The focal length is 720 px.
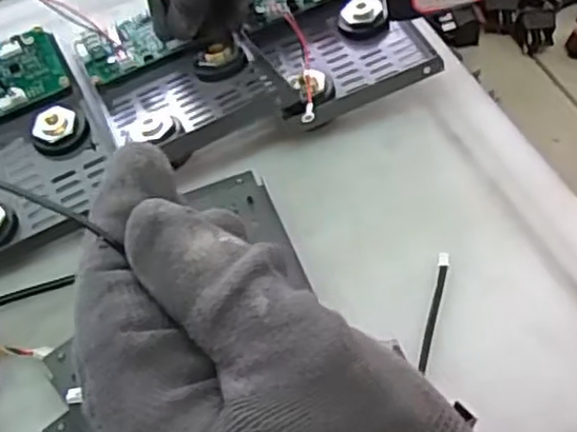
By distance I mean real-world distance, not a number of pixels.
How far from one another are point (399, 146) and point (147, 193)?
343mm

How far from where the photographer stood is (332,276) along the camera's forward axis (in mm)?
454

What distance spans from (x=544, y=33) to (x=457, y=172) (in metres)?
0.222

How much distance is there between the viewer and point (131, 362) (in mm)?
157

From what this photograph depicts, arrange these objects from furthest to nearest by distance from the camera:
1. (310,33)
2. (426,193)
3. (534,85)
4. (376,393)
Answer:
(534,85) > (310,33) > (426,193) > (376,393)

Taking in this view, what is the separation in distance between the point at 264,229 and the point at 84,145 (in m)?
0.144

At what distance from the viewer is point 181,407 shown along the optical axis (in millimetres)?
153

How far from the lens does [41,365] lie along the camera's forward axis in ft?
1.372

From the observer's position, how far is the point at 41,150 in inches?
19.37

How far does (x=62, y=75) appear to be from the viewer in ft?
1.681

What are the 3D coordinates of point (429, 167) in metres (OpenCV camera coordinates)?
(0.097, -0.033, 0.492)

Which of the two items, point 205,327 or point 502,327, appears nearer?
point 205,327

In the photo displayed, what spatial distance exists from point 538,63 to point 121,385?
1.867ft

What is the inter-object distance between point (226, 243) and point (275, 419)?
1.75 inches

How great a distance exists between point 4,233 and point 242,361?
34.4 cm

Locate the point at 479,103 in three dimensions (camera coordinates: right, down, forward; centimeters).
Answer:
(13.8, -8.0, 52.1)

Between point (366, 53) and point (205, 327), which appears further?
point (366, 53)

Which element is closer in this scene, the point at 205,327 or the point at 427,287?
the point at 205,327

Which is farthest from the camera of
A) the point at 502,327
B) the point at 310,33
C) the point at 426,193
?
the point at 310,33

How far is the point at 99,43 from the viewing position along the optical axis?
529 mm

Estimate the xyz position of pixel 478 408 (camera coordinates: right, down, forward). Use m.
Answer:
(0.109, 0.110, 0.403)

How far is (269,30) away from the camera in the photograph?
0.553 meters

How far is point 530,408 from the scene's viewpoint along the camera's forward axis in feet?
1.333
